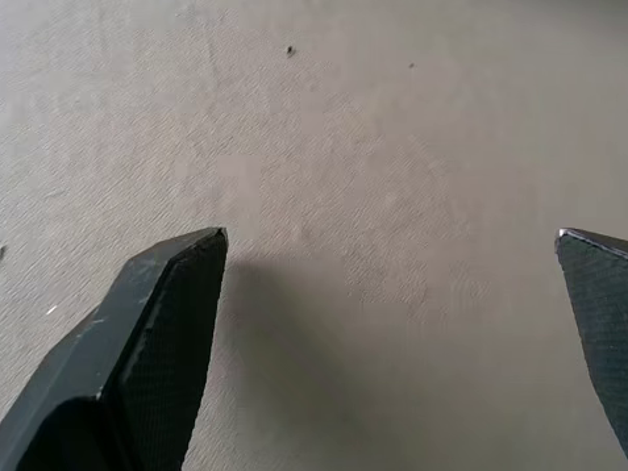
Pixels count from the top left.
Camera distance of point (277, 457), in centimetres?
about 9.4 cm
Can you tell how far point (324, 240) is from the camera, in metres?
about 0.113 m
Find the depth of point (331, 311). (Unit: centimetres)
about 10.7 cm
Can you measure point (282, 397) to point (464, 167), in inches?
about 2.6 in
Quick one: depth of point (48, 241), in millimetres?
about 106 mm
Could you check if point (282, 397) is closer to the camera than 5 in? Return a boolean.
true
